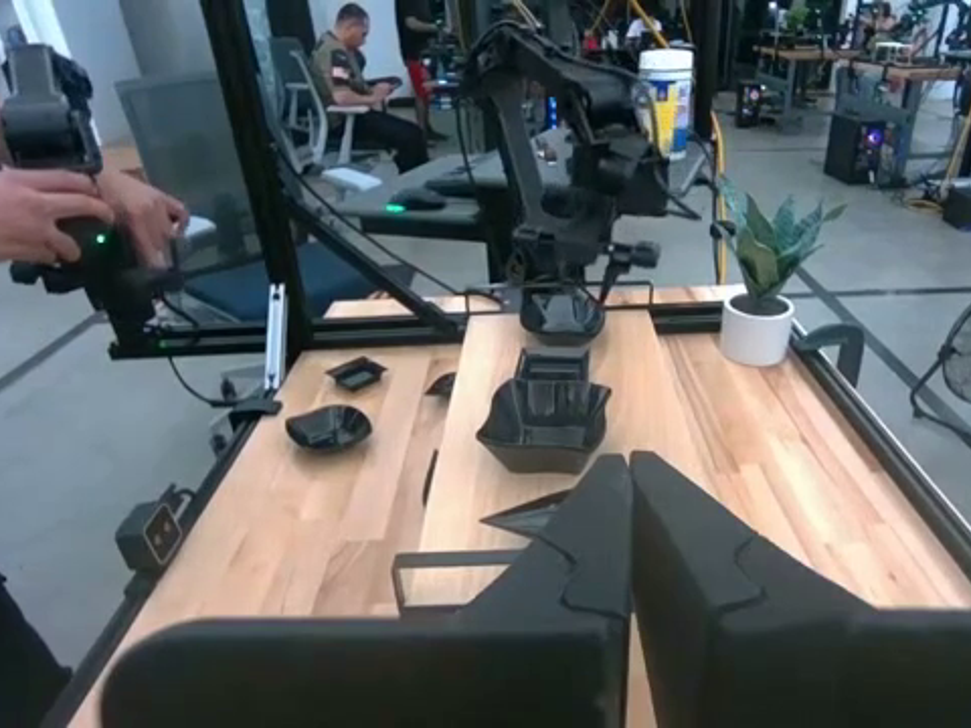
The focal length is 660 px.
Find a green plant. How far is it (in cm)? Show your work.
Location: (771, 245)
Endpoints: (754, 312), (778, 207)
Span in pixels = √((778 − 754)² + (312 − 207)²) = 108 px
Physical span ≈ 14.5 cm
Distance = focal length × physical span / span in pixels = 660 × 14.5 / 108 = 88.6 cm
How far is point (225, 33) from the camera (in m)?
0.751
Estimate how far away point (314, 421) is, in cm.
75.9
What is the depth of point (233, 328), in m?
0.985
